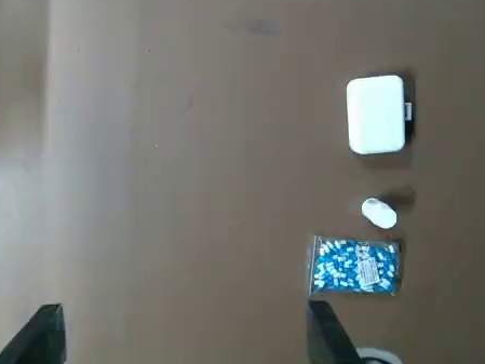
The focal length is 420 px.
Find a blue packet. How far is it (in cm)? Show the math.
Location: (355, 266)
Endpoints: (309, 265), (401, 265)
Apparent size = 401 - 309 = 92 px
True size ≈ 14.3 cm
Depth = focal length × true size / apparent size = 420 × 14.3 / 92 = 65.3 cm
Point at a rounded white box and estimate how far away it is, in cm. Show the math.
Location: (376, 116)
Endpoints: (374, 76), (378, 153)
Apparent size = √((378 - 374)² + (153 - 76)²) = 77 px
True size ≈ 10.8 cm
Depth = focal length × true size / apparent size = 420 × 10.8 / 77 = 58.9 cm
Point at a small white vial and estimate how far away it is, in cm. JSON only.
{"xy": [380, 213], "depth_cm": 59.6}
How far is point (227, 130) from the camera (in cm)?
62.6
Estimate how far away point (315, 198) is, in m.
0.64
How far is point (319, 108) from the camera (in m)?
0.62
